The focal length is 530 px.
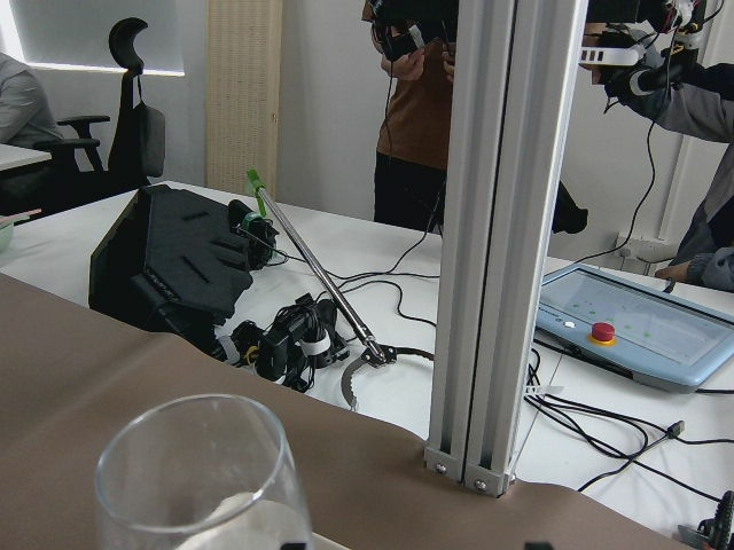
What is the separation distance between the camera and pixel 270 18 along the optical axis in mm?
2348

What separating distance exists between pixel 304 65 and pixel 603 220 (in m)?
1.525

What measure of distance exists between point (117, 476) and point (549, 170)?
9.95 inches

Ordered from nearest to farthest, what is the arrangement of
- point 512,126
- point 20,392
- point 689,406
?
point 512,126 → point 20,392 → point 689,406

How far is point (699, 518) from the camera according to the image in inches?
19.97

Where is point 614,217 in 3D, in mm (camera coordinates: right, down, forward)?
(1010, -231, 2180)

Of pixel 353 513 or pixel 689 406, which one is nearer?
pixel 353 513

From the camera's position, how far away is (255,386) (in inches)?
20.80

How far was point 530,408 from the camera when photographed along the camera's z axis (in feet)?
2.150

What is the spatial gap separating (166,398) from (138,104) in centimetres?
226.6

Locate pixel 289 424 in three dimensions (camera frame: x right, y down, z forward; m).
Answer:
(-0.071, 0.137, 0.480)

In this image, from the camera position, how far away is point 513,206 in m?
0.314

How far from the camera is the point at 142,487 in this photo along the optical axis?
19.4 centimetres

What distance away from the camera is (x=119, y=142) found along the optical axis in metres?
2.406

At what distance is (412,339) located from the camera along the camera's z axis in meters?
0.792

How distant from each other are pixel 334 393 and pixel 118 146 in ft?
7.146

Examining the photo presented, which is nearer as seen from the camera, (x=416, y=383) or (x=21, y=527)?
(x=21, y=527)

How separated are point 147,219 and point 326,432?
1.486 feet

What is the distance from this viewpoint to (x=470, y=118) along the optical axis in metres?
0.308

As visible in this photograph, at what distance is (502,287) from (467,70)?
5.22 inches

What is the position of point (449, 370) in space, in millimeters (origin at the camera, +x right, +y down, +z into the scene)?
(58, 70, 383)

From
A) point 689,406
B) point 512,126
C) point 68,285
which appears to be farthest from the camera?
point 68,285

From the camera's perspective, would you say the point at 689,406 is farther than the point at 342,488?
Yes
